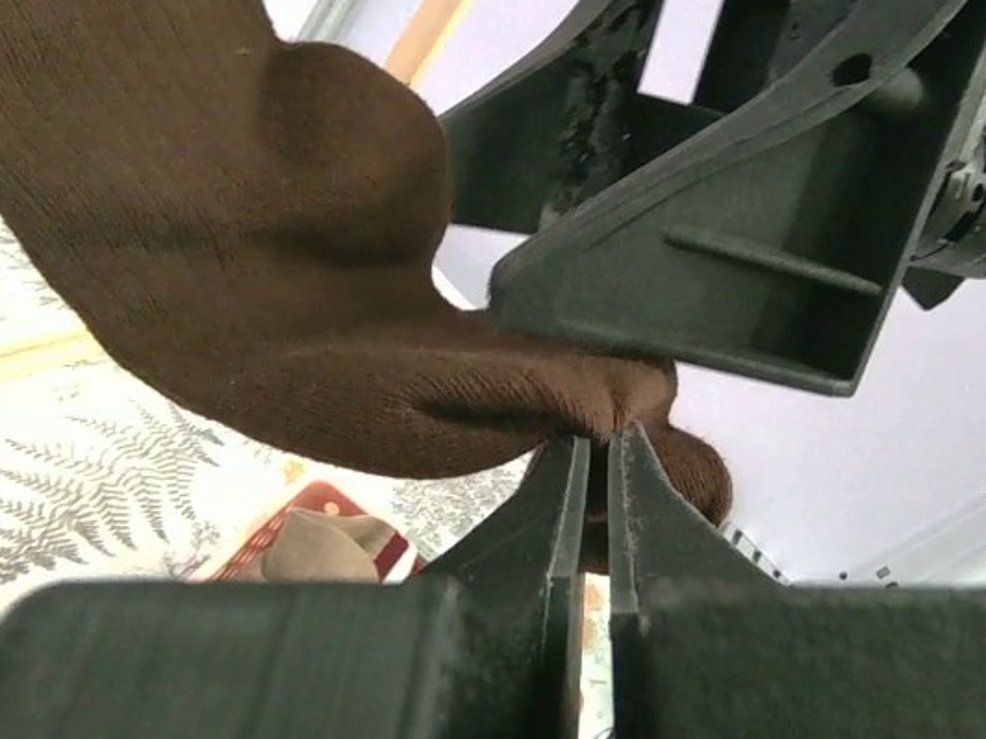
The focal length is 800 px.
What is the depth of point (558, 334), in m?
0.144
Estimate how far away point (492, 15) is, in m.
0.862
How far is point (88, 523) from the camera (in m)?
0.425
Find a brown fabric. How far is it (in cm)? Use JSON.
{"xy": [195, 193], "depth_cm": 15.0}
